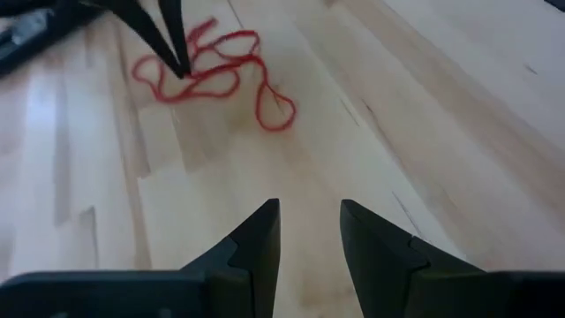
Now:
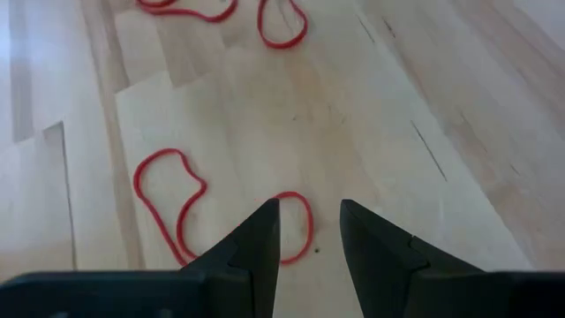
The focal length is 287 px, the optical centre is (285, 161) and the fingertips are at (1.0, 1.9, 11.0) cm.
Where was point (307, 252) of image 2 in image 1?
out of view
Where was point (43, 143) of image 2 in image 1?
[78, 225]
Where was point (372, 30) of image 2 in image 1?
[353, 111]
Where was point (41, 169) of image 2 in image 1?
[75, 250]
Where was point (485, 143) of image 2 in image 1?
[462, 211]
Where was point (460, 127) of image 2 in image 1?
[439, 198]
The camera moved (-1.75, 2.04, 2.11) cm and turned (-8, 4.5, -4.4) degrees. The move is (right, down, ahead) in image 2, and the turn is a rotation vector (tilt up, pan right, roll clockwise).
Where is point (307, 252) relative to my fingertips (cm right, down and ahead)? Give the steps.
Match in image 1: out of view, so can't triangulate
Depth by eye ≈ 14.3 cm
Right of the camera = (x - centre x) × depth / focal length = (307 - 285) × 14.3 / 287 = 1.1 cm
Down from the camera = (y - centre y) × depth / focal length = (252 - 161) × 14.3 / 287 = 4.5 cm
From the fingertips = (right, down, depth) - fingertips = (1.1, 4.5, 14.3) - (1.0, 1.9, 11.0) = (0.1, 2.6, 3.3) cm
Between the fingers? no
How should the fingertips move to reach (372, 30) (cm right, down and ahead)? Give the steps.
Match in image 1: (353, 111)
Lens distortion: small
Corrected for the turn = (353, 111) rotated by (8, -4.5, 4.4) degrees = (337, 74)
Shift in y = 74 - 30 = 44 px
Pixels from centre = 74 - 161 = -87 px
Depth = (focal length × move down - pixels from centre × move ahead) / shift = (287 × 2.04 - (-87) × 2.11) / 44 = (585.48 - (-183.57)) / 44 = 769.05 / 44 = 17.5 cm
Right of the camera = (x - centre x) × depth / focal length = (372 - 285) × 17.5 / 287 = 5.3 cm
Down from the camera = (y - centre y) × depth / focal length = (30 - 161) × 17.5 / 287 = -8.0 cm
From the fingertips = (right, down, depth) - fingertips = (5.3, -8.0, 17.5) - (1.0, 1.9, 11.0) = (4.3, -9.9, 6.5) cm
Between the fingers? no
